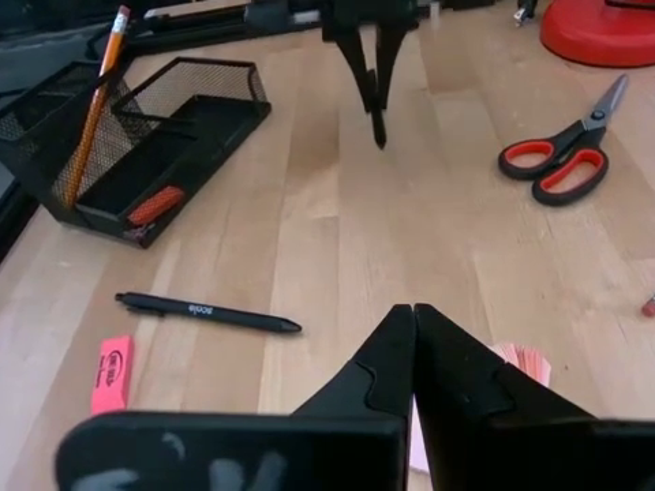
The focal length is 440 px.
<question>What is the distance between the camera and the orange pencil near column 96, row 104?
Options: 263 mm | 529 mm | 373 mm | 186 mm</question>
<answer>373 mm</answer>
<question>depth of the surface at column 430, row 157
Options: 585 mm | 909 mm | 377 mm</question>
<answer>377 mm</answer>
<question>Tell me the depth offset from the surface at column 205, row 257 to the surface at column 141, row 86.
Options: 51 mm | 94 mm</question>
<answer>94 mm</answer>
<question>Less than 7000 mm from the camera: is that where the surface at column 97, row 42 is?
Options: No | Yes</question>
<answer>Yes</answer>
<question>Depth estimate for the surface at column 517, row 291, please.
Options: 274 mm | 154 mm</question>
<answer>274 mm</answer>
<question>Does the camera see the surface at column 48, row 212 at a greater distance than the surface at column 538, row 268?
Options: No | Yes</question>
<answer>Yes</answer>
